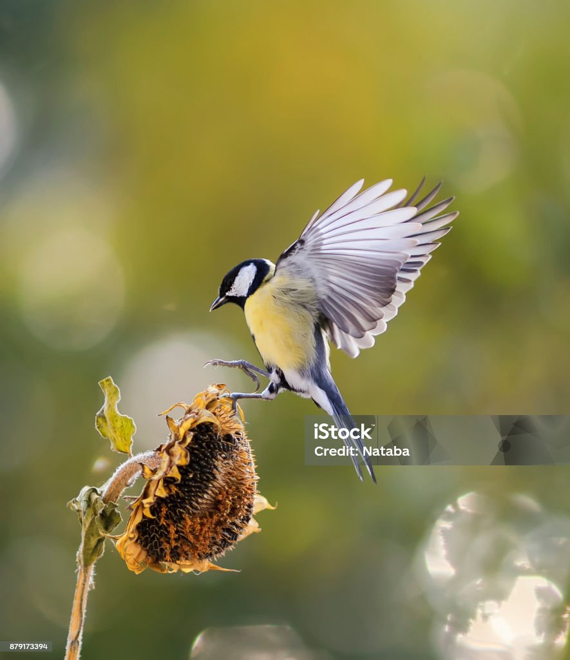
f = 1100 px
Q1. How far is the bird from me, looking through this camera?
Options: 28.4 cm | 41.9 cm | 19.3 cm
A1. 41.9 cm

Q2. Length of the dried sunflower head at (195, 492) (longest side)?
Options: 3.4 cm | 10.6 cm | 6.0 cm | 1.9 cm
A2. 6.0 cm

